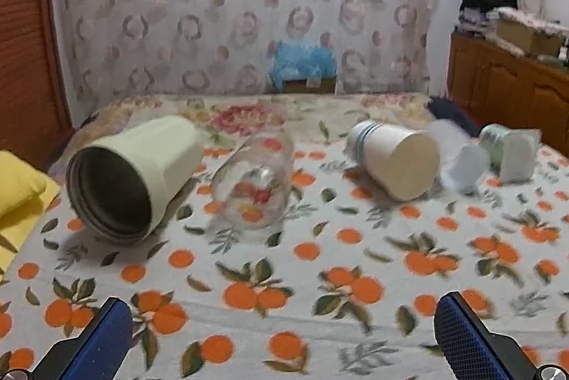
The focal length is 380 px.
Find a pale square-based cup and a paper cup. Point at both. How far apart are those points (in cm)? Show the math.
Pale square-based cup: pixel (513, 149), depth ~ 38.2 cm
Paper cup: pixel (396, 157), depth ~ 33.5 cm
Offset across the image ~ 16.6 cm
Depth offset = 38.2 - 33.5 = 4.7 cm
Total distance = sqrt(offset across the image**2 + depth offset**2) = sqrt(16.6**2 + 4.7**2) = 17.3 cm
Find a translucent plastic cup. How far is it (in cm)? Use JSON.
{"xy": [459, 163], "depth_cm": 36.8}
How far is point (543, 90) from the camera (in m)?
1.396
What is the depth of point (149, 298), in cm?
25.2
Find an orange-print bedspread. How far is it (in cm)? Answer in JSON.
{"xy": [286, 357], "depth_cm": 21.3}
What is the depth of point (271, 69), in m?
2.135
